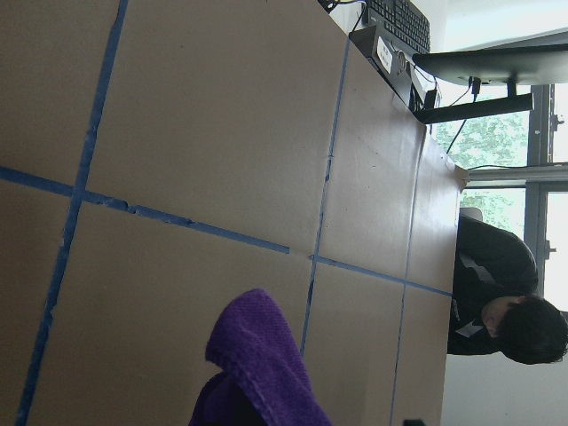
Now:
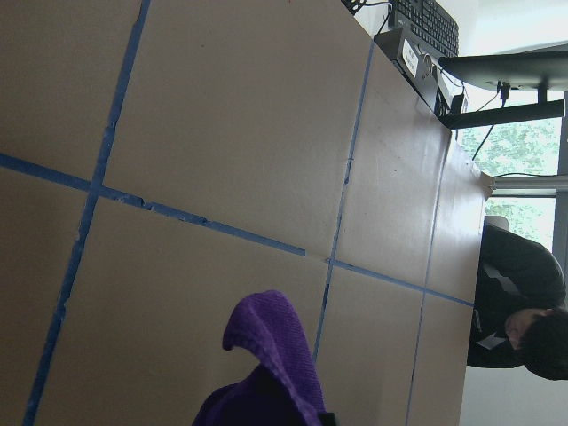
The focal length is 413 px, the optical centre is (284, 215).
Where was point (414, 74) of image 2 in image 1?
[388, 70]
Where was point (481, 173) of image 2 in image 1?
[455, 166]
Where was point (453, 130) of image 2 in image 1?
[427, 125]
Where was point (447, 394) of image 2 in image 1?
[429, 382]
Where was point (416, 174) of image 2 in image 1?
[394, 169]
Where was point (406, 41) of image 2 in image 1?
[380, 38]
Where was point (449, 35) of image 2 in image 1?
[421, 32]
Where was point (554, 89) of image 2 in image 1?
[522, 83]
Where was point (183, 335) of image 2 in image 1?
[171, 337]
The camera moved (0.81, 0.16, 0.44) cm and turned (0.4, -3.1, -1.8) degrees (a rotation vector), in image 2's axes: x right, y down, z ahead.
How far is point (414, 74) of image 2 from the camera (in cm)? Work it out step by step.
Same point in image 1: (388, 70)
Lens distortion: small
Without the rotation = (388, 70) rotated by (-0.4, 3.1, 1.8) degrees = (416, 75)
Shift in x = 416 - 414 = 2 px, too small to triangulate
Depth: about 94.9 cm
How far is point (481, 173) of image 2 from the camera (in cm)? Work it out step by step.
Same point in image 1: (455, 166)
Lens distortion: small
Without the rotation = (455, 166) rotated by (-0.4, 3.1, 1.8) degrees = (483, 174)
Shift in x = 483 - 481 = 2 px, too small to triangulate
Depth: about 127.2 cm
